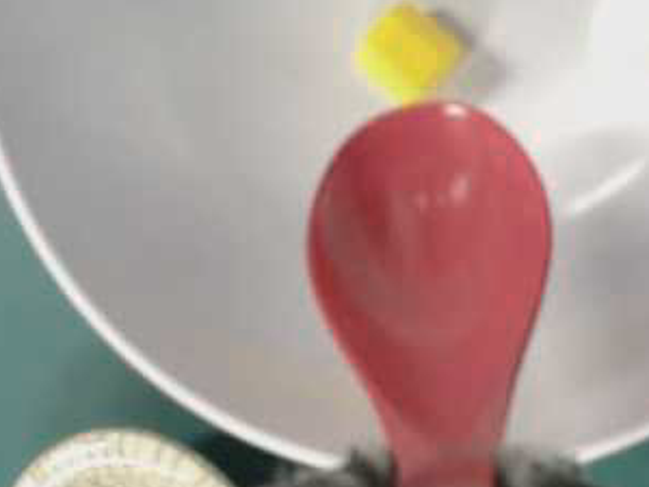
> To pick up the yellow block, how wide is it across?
1.5 cm
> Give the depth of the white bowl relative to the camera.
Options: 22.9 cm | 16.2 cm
22.9 cm
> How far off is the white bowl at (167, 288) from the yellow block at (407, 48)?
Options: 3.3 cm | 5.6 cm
5.6 cm
